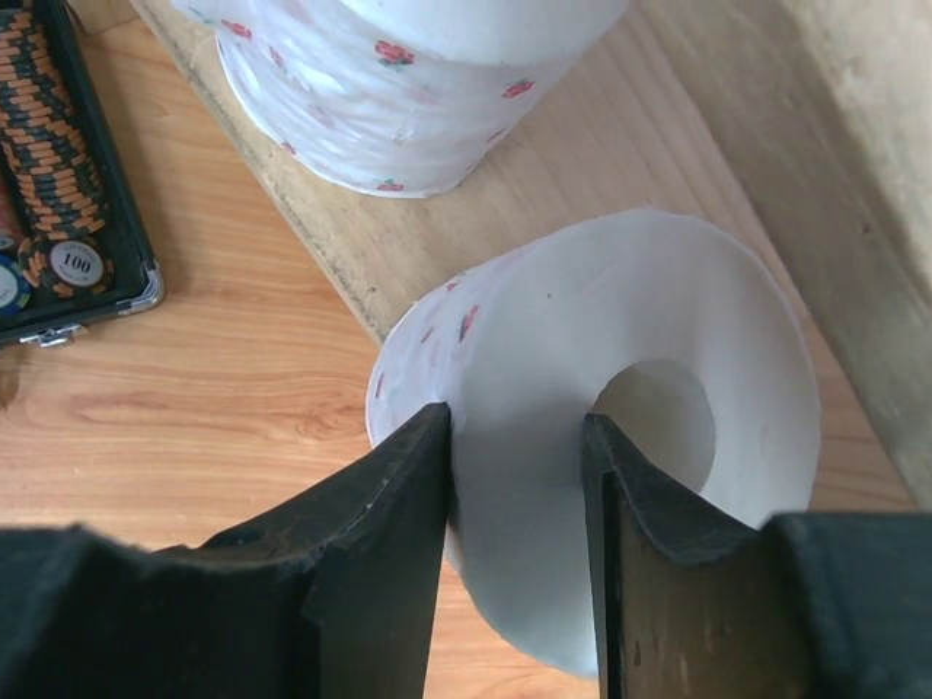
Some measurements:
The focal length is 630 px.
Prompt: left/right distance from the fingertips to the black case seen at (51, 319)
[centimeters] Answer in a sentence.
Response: Laterally, the black case seen at (51, 319) lies away from the gripper tips by 26.6 centimeters to the left.

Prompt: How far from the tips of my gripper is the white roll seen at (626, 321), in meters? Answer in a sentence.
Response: The gap from the gripper tips to the white roll seen at (626, 321) is around 0.037 meters.

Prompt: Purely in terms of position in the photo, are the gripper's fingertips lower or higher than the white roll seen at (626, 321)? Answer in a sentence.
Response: The gripper's fingertips are lower in the photo.

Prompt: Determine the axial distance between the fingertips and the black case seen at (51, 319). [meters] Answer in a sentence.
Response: In the pointing direction, the distance still to close between the jaws and the black case seen at (51, 319) is 0.148 meters.

